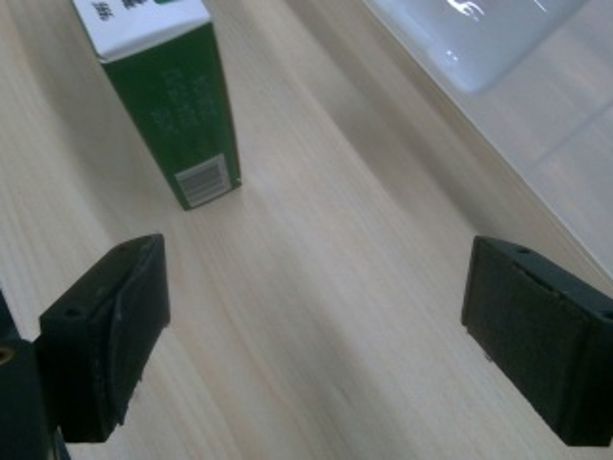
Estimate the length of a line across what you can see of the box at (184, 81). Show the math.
Physical span ≈ 2.7 cm
Edge pixels: (127, 107), (221, 65)
Span in the image = sqrt((221 - 127)^2 + (107 - 65)^2) = 103 px
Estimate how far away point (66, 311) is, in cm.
6.5
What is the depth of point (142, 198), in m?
0.180
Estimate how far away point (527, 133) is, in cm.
19.9
